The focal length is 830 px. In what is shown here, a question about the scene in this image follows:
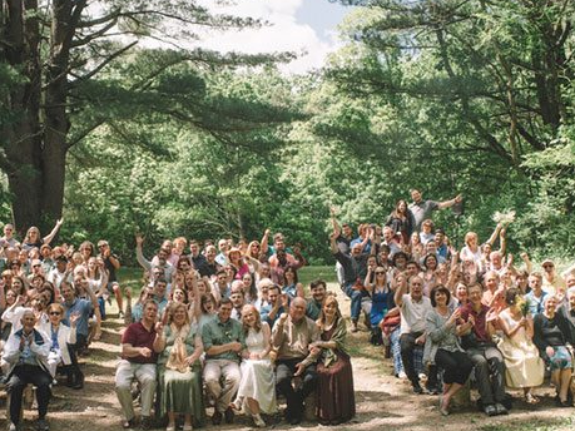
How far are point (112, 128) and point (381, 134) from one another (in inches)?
264

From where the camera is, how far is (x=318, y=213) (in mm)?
30423

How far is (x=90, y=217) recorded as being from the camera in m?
28.6

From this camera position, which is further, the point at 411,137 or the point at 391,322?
the point at 411,137

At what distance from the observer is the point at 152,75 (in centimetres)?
1950

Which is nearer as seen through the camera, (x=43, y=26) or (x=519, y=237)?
(x=519, y=237)

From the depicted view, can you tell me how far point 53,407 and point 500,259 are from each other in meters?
6.21

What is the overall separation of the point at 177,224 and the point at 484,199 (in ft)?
36.3

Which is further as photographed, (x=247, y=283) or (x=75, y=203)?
(x=75, y=203)

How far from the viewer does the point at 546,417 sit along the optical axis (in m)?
8.51

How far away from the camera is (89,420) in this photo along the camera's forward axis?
888cm

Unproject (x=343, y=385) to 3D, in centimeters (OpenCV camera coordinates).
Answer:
(59, 178, 870)

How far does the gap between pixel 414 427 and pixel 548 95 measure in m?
14.0

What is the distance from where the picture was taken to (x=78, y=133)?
22.3m

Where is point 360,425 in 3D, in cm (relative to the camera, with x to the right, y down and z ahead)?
(75, 216, 855)

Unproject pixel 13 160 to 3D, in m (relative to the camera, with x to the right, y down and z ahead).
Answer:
(-6.42, -1.28, 19.17)

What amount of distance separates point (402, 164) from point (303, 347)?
1213 cm

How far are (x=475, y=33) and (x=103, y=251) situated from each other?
38.0 feet

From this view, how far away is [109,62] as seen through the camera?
71.5 ft

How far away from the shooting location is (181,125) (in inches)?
760

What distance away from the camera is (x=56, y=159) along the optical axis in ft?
69.3

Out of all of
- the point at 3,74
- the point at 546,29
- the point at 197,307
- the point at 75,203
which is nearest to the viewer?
the point at 197,307

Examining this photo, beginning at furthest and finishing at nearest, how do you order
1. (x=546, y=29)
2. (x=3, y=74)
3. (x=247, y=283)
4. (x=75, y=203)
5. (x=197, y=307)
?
(x=75, y=203)
(x=546, y=29)
(x=3, y=74)
(x=247, y=283)
(x=197, y=307)
